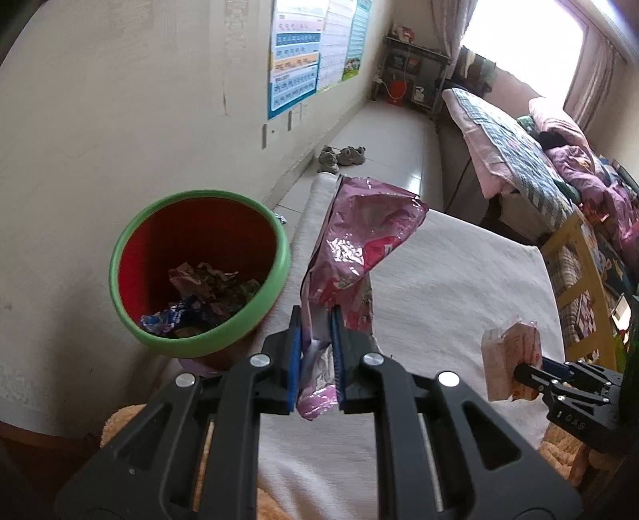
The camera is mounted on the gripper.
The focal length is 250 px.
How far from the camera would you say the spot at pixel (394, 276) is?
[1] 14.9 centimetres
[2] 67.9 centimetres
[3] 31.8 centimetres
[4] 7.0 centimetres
3
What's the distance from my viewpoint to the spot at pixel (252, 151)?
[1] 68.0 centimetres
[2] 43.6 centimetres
1
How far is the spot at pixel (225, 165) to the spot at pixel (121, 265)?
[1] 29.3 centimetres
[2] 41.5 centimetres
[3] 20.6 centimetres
2
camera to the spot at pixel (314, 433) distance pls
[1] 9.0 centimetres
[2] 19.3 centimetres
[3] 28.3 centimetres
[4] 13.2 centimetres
2
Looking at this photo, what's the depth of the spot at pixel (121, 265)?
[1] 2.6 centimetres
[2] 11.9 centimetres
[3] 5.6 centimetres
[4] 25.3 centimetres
4
